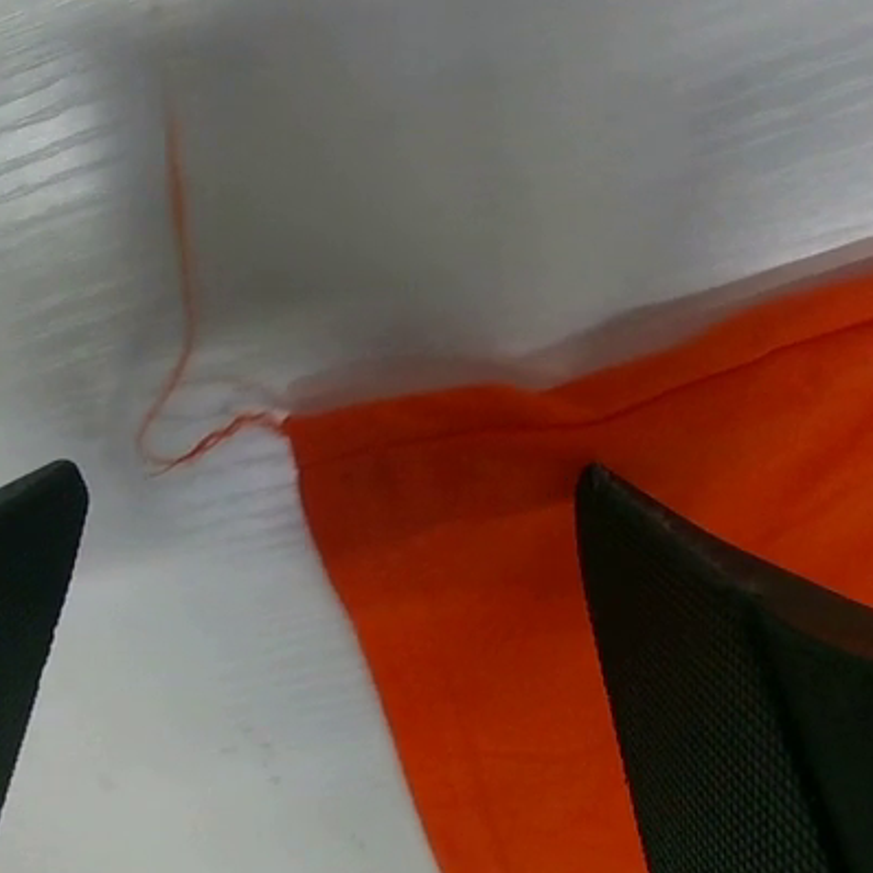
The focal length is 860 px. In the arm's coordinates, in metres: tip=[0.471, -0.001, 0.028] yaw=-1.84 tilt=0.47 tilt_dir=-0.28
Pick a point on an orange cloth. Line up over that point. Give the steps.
Orange cloth: pixel (856, 431)
Spot straight below the gripper: (322, 445)
Offset right in the image ≈ 0.098 m
Offset up in the image ≈ 0.003 m
Image right, in the arm's axes = (cos(yaw), sin(yaw)) = (cos(-1.84), sin(-1.84)) = (-0.266, -0.964)
Image up, in the arm's axes = (-sin(yaw), cos(yaw)) = (0.964, -0.266)
Move = offset right · image right + offset up · image up = 0.098 · (-0.266, -0.964) + 0.003 · (0.964, -0.266) = (-0.023, -0.095) m
New position = tip + move = (0.471, -0.001) + (-0.023, -0.095) = (0.448, -0.096) m
Distance to move = √((-0.023)² + (-0.095)²) = 0.098 m
Lined up before moving (within 0.02 m)? 0.098 ≥ 0.02, so no
